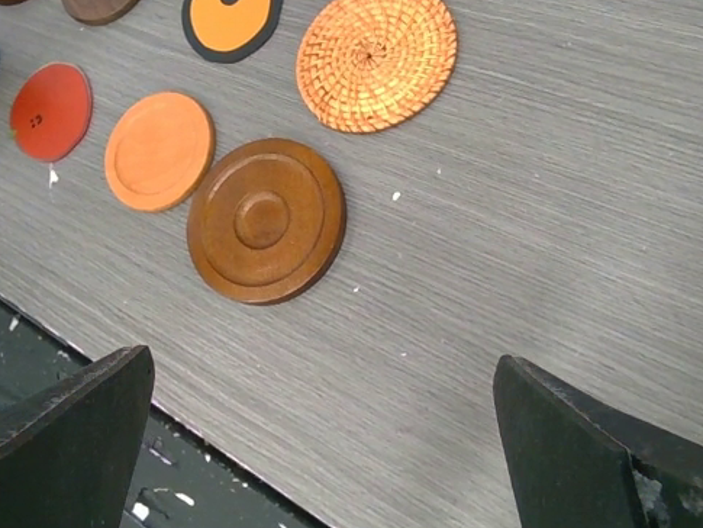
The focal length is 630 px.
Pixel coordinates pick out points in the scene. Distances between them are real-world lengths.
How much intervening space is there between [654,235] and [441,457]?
0.537 ft

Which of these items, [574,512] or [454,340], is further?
[454,340]

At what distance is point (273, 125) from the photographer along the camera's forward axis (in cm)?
42.8

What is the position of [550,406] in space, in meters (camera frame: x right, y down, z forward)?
(0.035, 0.026, 0.112)

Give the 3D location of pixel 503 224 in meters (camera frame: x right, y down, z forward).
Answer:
(0.086, -0.022, 0.361)

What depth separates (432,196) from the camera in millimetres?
379

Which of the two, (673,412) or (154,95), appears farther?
(154,95)

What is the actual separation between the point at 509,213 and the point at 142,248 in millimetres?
250

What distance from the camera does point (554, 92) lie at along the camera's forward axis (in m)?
0.371

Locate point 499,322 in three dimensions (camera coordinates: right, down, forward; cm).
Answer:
(8.1, 3.3, 34.9)

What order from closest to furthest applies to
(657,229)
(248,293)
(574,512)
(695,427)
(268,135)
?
(574,512), (695,427), (657,229), (248,293), (268,135)

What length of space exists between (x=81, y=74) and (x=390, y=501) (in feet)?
1.305

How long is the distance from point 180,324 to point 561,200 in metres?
0.250

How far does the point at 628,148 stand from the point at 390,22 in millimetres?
168

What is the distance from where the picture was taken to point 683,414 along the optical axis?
310mm

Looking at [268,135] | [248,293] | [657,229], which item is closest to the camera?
[657,229]

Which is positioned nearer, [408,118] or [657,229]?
[657,229]

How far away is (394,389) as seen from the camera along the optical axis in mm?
358

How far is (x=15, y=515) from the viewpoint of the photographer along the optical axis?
0.278ft

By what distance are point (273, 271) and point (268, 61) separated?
15.5cm

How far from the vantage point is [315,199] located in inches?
15.44

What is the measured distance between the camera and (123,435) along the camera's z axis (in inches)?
5.13

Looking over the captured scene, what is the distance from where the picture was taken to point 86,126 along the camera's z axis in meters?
0.482
